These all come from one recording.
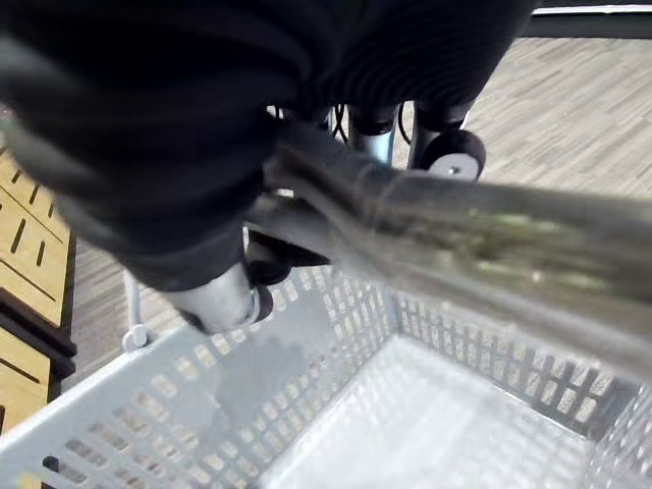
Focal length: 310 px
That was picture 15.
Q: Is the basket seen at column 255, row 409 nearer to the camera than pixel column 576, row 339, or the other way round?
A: Pixel column 576, row 339
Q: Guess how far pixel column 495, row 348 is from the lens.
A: ~29.7cm
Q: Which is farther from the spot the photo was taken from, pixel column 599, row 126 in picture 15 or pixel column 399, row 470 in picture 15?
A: Pixel column 599, row 126 in picture 15
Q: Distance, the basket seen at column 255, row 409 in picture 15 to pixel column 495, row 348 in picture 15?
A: ~22.9cm
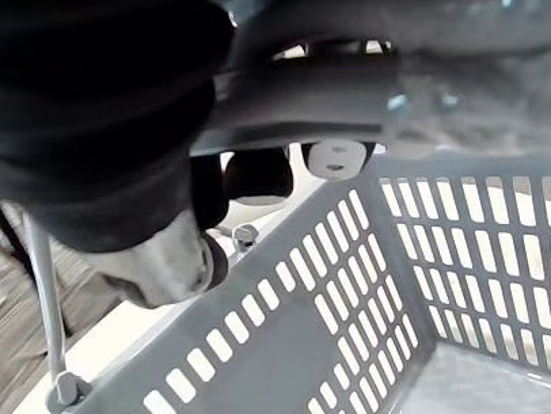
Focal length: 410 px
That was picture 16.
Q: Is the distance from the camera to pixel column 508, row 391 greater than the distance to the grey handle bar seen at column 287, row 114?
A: Yes
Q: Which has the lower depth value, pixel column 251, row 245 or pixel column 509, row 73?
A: Pixel column 509, row 73
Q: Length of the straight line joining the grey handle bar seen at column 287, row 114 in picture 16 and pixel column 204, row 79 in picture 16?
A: ~2.7cm
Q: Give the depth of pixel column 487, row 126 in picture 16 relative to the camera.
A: ~7.8cm
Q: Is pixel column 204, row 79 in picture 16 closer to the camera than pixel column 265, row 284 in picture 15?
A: Yes
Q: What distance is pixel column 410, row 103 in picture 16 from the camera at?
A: ~8.0cm
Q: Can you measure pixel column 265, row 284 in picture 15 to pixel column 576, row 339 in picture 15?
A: ~10.0cm
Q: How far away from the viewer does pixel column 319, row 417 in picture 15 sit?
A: ~30.2cm
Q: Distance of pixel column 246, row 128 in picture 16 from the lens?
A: ~8.8cm
